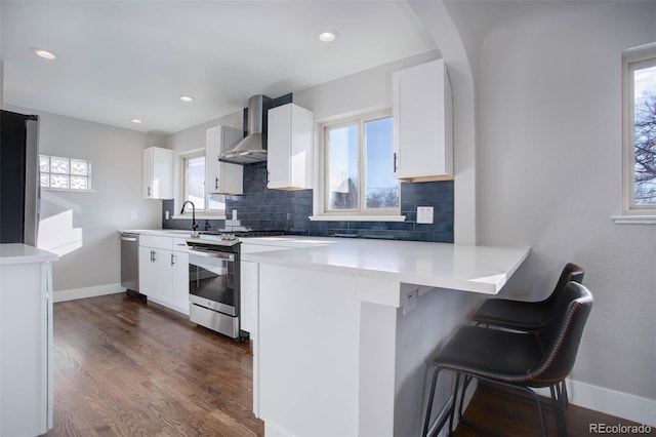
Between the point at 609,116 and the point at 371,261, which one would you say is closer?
the point at 371,261

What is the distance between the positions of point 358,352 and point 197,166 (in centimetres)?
421

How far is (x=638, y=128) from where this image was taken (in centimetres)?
181

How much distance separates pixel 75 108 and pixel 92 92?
748mm

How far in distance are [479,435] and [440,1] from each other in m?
2.30

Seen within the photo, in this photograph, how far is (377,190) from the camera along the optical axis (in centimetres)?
279

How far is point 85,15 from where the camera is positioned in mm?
2037

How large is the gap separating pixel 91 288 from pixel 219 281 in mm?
2641

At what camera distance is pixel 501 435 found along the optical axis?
1382mm

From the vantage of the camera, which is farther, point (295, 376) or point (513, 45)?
point (513, 45)

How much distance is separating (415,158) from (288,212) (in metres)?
1.63

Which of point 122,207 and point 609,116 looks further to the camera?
point 122,207

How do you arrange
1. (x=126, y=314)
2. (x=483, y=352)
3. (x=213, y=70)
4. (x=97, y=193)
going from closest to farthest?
(x=483, y=352), (x=213, y=70), (x=126, y=314), (x=97, y=193)

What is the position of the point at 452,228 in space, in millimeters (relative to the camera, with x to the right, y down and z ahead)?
(912, 71, 2287)

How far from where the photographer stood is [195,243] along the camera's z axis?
10.3ft

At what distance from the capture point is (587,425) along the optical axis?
1721 millimetres

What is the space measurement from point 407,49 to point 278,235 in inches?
79.2

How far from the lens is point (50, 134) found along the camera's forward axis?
3.96m

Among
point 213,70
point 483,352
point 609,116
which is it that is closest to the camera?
point 483,352

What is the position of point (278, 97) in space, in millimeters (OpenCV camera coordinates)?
(-541, -1312, 3400)

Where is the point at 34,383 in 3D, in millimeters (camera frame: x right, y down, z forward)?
(-1407, 788, 1496)

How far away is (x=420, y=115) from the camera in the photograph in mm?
2127

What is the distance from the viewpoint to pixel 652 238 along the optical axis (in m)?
1.70
